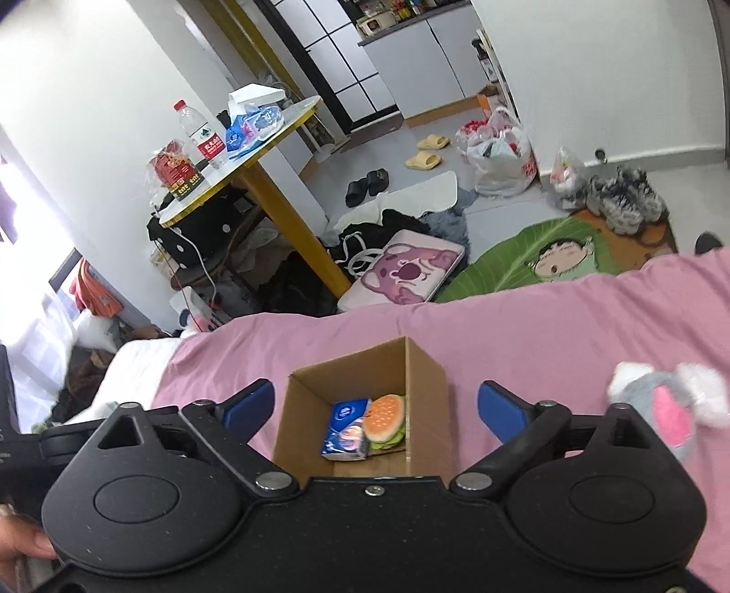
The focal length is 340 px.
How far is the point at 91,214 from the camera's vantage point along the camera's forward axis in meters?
1.009

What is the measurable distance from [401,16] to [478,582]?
8.395ft

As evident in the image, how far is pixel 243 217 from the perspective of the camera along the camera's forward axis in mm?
1232

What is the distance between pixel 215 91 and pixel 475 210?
3.990 ft

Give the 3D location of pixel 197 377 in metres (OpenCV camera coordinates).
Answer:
(-0.354, 0.152, 0.602)

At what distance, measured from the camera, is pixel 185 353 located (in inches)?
25.64

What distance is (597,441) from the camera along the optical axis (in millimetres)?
64

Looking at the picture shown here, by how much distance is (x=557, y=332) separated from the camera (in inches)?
12.40

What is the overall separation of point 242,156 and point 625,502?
2.575 feet

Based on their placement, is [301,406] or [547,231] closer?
[301,406]

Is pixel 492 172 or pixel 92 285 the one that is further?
pixel 92 285

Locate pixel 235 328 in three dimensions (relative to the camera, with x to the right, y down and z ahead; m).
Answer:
(-0.266, 0.051, 0.608)

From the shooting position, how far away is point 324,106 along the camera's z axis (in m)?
2.542

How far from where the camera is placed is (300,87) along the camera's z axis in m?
2.431

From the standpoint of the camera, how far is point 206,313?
1.193m

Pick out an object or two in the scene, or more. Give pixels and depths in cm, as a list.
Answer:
- cardboard box (429,378): 29.4 cm
- plush burger (384,415): 32.0 cm
- blue tissue pack (342,426): 34.7 cm
- yellow-legged table (256,151): 58.7 cm

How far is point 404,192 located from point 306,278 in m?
0.660

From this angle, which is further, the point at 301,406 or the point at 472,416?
the point at 301,406
